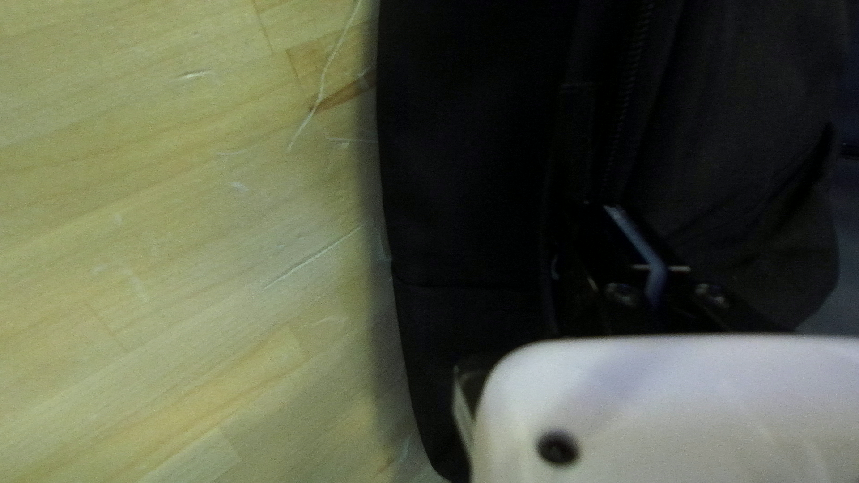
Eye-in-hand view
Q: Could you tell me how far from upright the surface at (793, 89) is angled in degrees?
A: 85
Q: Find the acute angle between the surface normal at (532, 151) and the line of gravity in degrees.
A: 55
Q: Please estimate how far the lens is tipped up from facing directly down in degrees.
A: 43
